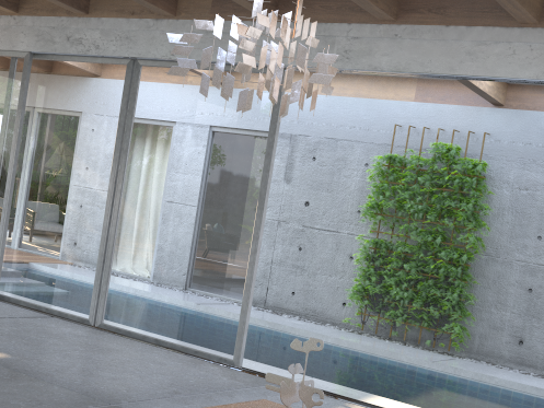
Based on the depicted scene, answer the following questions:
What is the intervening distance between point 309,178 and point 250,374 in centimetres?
523

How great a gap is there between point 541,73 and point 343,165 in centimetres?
589

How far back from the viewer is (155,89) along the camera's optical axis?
956 cm

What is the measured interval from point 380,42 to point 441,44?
1.78 ft

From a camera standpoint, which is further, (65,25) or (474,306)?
(474,306)

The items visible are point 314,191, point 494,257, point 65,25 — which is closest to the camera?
point 65,25

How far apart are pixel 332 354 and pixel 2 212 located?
398 cm

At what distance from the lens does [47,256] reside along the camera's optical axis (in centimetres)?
1022

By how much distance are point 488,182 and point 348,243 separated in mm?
2048

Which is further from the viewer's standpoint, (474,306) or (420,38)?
(474,306)

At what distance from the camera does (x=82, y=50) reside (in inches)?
392

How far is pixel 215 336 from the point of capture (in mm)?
8917

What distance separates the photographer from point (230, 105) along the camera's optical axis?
9.04 m

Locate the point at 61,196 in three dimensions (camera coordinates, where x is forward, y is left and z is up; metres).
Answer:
(10.17, 2.22, 0.08)

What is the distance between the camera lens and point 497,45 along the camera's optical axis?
24.6ft

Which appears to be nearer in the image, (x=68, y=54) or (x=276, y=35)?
(x=276, y=35)

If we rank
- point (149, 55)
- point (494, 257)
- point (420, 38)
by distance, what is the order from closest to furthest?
point (420, 38) → point (149, 55) → point (494, 257)

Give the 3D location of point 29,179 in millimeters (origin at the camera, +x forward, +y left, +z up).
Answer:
(10472, 2649, 263)

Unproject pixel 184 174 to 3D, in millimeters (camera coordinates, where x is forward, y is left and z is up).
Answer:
(9270, 840, 282)

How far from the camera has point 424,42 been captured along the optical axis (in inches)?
309

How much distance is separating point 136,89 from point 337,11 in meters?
2.42

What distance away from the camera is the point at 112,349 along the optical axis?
864 cm

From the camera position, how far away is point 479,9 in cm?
758
